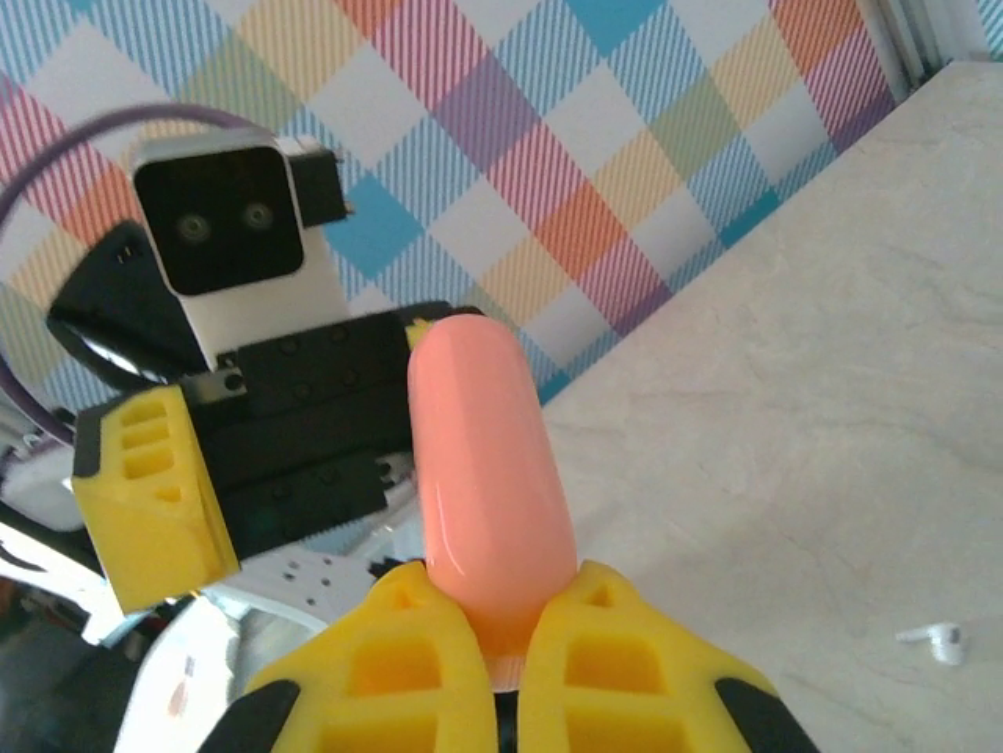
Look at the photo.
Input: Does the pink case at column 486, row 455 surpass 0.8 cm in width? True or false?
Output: true
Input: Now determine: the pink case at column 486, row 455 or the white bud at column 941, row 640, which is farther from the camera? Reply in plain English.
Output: Depth comparison of the pink case at column 486, row 455 and the white bud at column 941, row 640: the farther is the white bud.
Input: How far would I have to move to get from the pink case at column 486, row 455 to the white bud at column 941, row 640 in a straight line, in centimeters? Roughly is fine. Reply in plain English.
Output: The segment joining the pink case at column 486, row 455 and the white bud at column 941, row 640 has a length of 40 cm.
